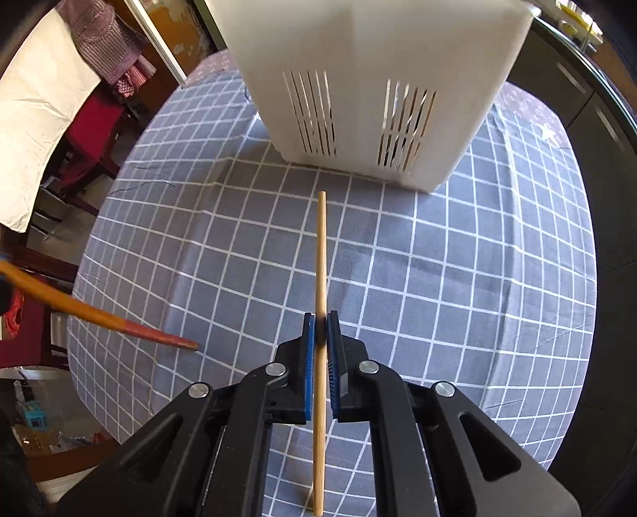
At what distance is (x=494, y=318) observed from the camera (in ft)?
0.468

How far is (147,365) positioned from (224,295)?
0.108 m

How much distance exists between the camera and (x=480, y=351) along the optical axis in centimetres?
13.9

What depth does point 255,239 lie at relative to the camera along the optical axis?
18.1 centimetres

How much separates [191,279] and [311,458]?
0.168 meters

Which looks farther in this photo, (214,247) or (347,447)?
(214,247)

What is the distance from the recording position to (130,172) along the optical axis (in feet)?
0.761

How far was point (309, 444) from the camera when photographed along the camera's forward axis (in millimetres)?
140

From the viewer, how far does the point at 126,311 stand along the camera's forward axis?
0.184 meters

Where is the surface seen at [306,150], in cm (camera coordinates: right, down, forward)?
(-0.7, -8.3, 16.8)

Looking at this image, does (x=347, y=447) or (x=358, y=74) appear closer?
(x=358, y=74)

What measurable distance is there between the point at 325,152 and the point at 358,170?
3.0cm

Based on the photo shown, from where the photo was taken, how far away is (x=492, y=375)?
5.21 inches

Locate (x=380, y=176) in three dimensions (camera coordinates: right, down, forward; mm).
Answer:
(49, -65, 173)

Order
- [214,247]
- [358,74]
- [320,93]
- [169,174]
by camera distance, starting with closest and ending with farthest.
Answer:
[358,74] < [320,93] < [214,247] < [169,174]

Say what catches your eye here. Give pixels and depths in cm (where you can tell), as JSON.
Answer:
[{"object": "light bamboo chopstick", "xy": [321, 255]}, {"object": "holder", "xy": [378, 80], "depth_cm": 8.8}]

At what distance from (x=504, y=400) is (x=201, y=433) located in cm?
20.2

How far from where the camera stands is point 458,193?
169mm
